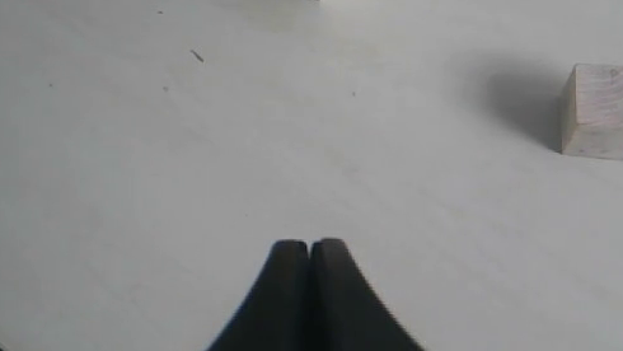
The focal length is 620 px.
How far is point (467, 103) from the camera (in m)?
0.395
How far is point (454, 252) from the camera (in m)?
0.354
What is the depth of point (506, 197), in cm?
36.4
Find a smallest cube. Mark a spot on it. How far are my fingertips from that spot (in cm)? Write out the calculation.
Where the fingertips would meet: pixel (309, 288), depth ~ 12.0 cm
Smallest cube: pixel (607, 108), depth ~ 33.6 cm
Forward = object depth - fingertip depth = 33.6 - 12.0 = 21.6 cm
Right of the fingertips ~ 16.1 cm
Down from the fingertips ~ -3.5 cm
Distance = sqrt(forward**2 + right**2 + down**2) = sqrt(21.6**2 + 16.1**2 + (-3.5)**2) = 27.2 cm
